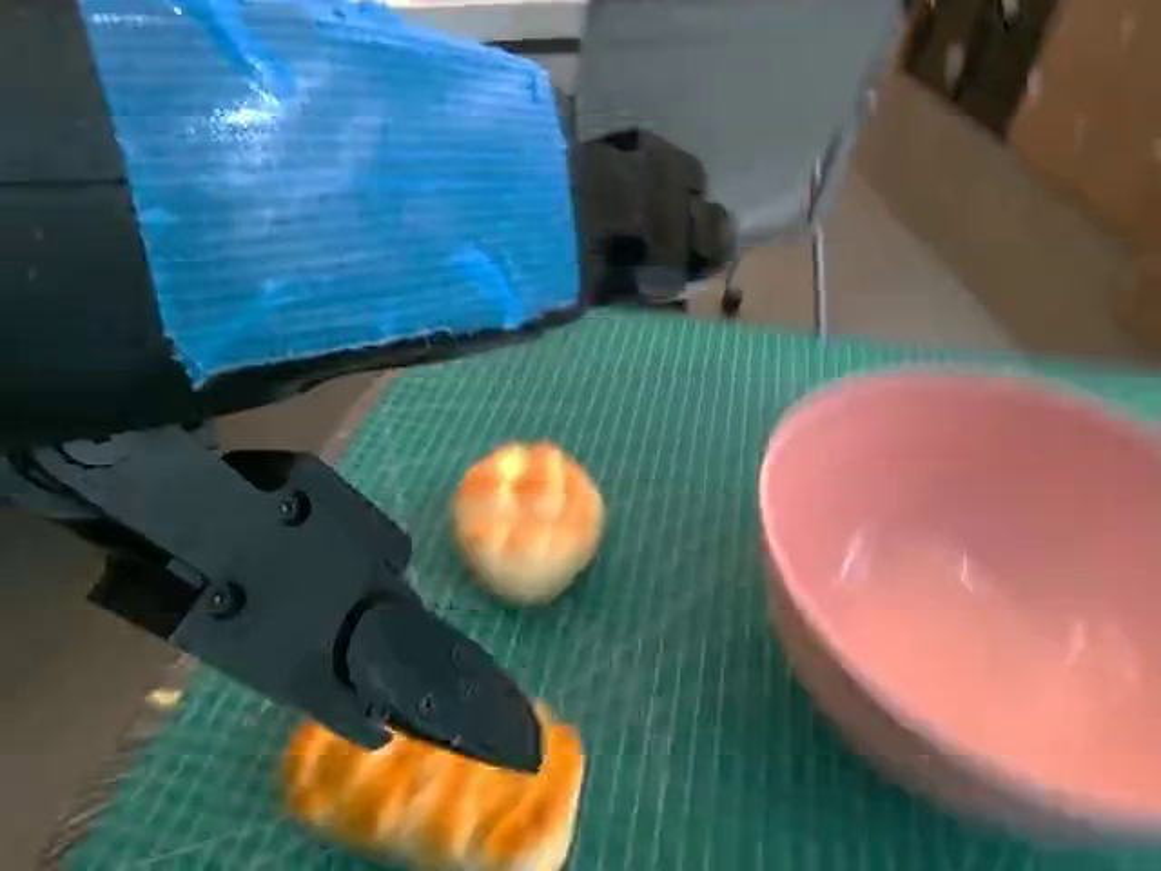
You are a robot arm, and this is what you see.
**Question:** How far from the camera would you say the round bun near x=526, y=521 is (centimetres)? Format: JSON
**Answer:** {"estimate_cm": 33.0}

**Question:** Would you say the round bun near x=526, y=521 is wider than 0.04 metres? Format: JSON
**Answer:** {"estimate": true}

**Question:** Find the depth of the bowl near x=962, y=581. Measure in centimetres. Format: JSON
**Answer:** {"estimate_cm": 33.6}

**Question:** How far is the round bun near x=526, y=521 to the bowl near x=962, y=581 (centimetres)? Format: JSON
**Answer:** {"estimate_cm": 20.8}

